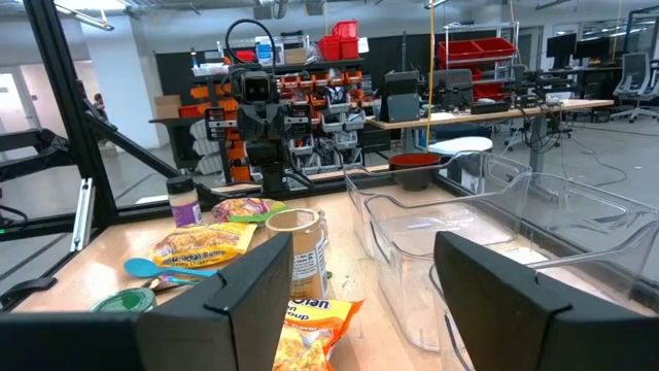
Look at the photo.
1. So how far is the jar located at column 183, row 201 from the orange ramen packet located at column 316, row 321?
A: 67 mm B: 681 mm C: 314 mm D: 145 mm
C
2. How wide do my fingers need to spread to hold the jar located at column 183, row 201?
A: 69 mm B: 15 mm C: 25 mm D: 41 mm
D
3. how long the jar located at column 183, row 201 in real life
A: 165 mm B: 78 mm C: 353 mm
B
4. Tell me which of the jar located at column 183, row 201 and the orange ramen packet located at column 316, row 321 sits nearer to the lens.
A: the orange ramen packet B: the jar
A
